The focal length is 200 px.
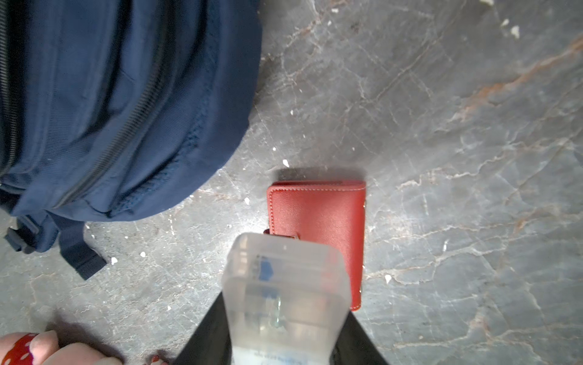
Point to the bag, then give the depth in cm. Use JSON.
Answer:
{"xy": [110, 110], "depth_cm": 11.0}

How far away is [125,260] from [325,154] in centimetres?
27.0

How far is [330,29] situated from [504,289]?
0.221 metres

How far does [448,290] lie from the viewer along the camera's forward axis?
0.165 meters

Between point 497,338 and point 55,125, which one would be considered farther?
point 497,338

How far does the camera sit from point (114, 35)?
0.318 feet

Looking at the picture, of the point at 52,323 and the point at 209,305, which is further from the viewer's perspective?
the point at 52,323

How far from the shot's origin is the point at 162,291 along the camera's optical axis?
25.0 centimetres

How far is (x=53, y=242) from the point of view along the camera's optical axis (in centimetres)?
25.2

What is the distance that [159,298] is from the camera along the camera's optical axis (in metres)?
0.255

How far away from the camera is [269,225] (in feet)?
0.569

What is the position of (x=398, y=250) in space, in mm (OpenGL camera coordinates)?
(97, -53, -167)

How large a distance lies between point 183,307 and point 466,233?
0.293 meters

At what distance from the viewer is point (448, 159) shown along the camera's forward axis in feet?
0.469

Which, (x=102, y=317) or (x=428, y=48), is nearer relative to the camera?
(x=428, y=48)

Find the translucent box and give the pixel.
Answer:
(284, 284)

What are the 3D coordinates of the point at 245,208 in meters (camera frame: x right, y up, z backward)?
(-0.033, -0.023, -0.193)

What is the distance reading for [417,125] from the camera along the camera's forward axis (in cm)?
14.2

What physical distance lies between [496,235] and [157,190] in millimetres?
236
